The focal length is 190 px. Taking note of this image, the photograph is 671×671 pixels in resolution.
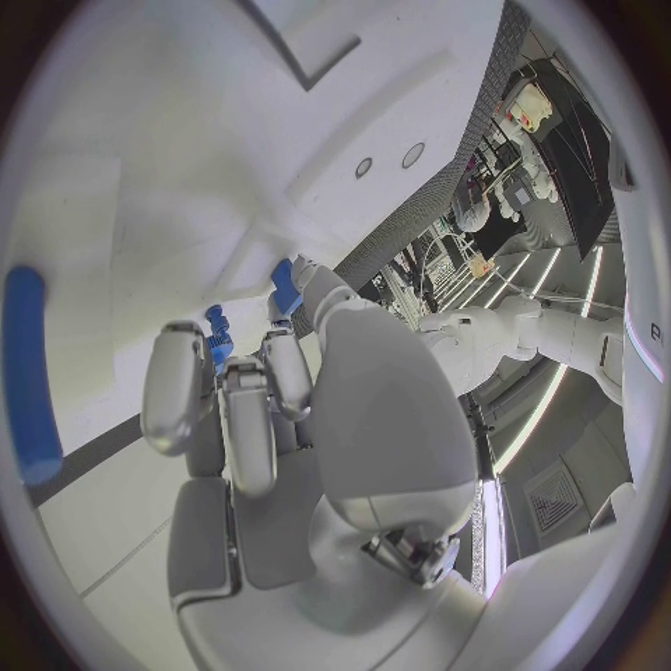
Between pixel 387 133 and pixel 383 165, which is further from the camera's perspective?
pixel 383 165

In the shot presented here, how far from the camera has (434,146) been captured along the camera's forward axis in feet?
0.374

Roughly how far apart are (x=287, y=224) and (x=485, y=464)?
77.5 centimetres

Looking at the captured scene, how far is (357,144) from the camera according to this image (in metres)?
0.077

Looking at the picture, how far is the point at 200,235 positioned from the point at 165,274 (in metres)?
0.023

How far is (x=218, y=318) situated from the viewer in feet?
0.407

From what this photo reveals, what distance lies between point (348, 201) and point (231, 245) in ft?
0.275

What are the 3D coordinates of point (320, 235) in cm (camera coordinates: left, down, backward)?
(0.7, -6.4, -14.4)

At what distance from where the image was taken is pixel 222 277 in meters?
0.105

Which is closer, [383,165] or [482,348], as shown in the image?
[383,165]

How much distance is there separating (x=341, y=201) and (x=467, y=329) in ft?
0.736

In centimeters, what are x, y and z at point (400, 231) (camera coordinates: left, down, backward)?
(-14.1, -16.5, -33.7)

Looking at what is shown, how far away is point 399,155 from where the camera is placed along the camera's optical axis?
103 mm

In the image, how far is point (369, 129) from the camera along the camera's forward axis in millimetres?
71

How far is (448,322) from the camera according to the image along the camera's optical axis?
0.234 meters

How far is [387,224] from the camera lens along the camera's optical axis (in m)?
0.253

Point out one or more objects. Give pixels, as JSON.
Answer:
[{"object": "blue cylinder", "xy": [28, 369]}]

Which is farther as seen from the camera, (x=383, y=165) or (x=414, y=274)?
(x=414, y=274)
